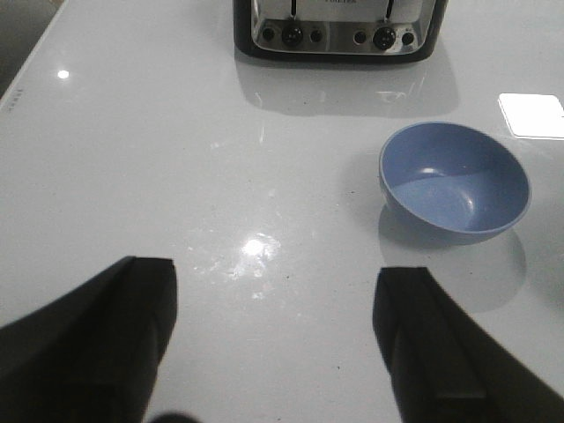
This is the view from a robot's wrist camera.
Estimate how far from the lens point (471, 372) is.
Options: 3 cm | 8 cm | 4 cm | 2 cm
8 cm
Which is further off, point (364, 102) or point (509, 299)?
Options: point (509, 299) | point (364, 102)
point (364, 102)
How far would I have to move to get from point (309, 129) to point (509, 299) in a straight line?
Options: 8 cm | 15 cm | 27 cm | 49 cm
27 cm
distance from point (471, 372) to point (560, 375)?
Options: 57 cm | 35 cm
35 cm
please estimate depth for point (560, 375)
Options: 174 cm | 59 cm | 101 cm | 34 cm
34 cm
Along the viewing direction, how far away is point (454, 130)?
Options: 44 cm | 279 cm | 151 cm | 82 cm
44 cm
